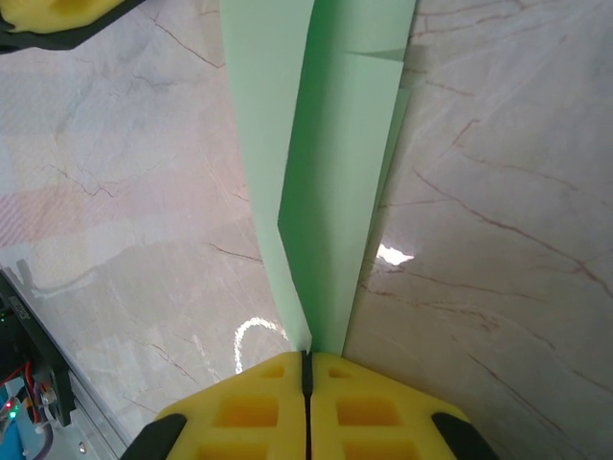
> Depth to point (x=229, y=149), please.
97 mm
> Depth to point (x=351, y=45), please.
65 mm
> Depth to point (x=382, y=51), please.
62 mm
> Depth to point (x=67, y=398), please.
305 mm
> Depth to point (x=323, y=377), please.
76 mm
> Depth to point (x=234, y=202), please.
101 mm
